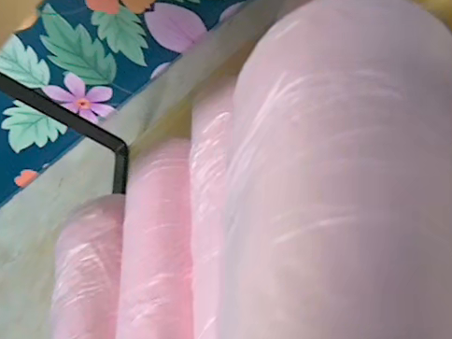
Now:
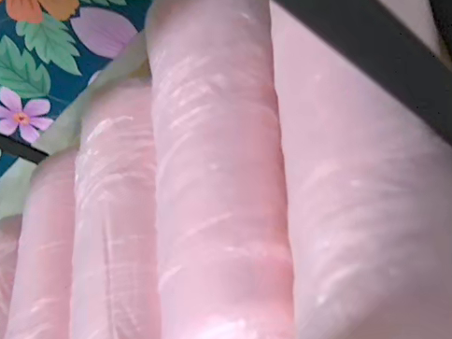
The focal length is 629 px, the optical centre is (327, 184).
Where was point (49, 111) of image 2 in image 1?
[110, 99]
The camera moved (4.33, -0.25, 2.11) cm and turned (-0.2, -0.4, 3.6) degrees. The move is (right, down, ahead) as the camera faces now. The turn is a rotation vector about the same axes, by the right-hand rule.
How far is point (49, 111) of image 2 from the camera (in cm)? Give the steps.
In image 1: (110, 99)
Lens distortion: small, but non-square pixels can throw off triangulation
Estimated depth ≈ 52.5 cm
